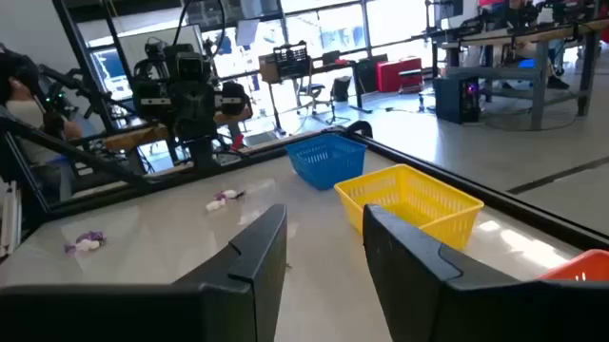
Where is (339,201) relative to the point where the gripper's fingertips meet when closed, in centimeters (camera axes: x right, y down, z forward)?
(4.6, 3.0, 36.1)

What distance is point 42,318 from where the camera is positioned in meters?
0.033

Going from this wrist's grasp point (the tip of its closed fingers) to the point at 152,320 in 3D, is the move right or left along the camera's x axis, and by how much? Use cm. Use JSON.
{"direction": "left", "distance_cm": 2.7}

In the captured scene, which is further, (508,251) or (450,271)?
(508,251)

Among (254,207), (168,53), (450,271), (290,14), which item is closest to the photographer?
(450,271)

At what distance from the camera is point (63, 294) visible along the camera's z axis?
34mm

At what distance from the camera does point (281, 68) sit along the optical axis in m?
3.165

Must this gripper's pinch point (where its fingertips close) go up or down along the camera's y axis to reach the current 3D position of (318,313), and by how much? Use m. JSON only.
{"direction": "down", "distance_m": 0.115}

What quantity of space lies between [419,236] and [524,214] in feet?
1.267

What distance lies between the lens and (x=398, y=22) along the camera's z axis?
11.772ft

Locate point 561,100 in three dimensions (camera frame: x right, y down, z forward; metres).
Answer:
(2.510, -0.670, 2.955)

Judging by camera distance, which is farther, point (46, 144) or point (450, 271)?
point (46, 144)

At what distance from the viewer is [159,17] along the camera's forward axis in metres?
2.948

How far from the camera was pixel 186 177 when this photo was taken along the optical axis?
0.757 meters

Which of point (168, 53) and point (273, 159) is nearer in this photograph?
point (168, 53)

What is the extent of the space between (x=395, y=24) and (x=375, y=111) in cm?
103.1

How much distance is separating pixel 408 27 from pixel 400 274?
4.117 metres

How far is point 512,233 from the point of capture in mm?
347

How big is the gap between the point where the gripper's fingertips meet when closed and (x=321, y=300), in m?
0.219

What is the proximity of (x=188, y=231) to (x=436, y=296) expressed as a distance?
46.0cm

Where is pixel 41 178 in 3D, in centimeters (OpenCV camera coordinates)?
(-60.3, 2.0, 70.9)

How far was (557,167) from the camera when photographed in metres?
2.085

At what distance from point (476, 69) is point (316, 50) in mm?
1737

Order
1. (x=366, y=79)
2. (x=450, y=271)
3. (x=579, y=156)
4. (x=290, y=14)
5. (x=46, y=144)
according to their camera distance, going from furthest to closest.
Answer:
(x=366, y=79) > (x=290, y=14) > (x=579, y=156) > (x=46, y=144) > (x=450, y=271)

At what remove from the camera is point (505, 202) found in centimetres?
40.5

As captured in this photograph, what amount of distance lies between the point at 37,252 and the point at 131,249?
19.7 cm

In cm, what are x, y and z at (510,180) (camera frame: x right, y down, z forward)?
(139.5, 7.0, 205.3)
